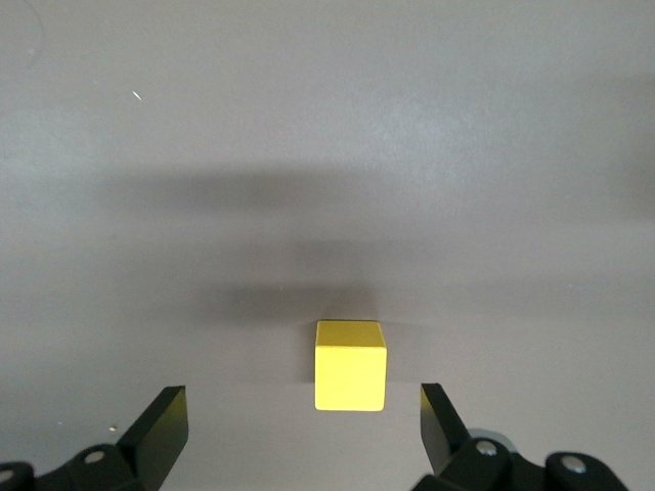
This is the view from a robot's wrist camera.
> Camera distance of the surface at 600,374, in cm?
The range from the camera to the surface at 600,374 is 32.0 cm.
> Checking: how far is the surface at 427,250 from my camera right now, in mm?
In camera coordinates, the surface at 427,250 has a depth of 303 mm.
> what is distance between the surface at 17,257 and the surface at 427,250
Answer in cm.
distance from the surface at 17,257 to the surface at 427,250 is roughly 32.2 cm
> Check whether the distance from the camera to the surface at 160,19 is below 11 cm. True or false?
false
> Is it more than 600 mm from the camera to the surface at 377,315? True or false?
false
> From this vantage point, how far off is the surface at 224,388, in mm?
The surface at 224,388 appears at a camera distance of 330 mm.
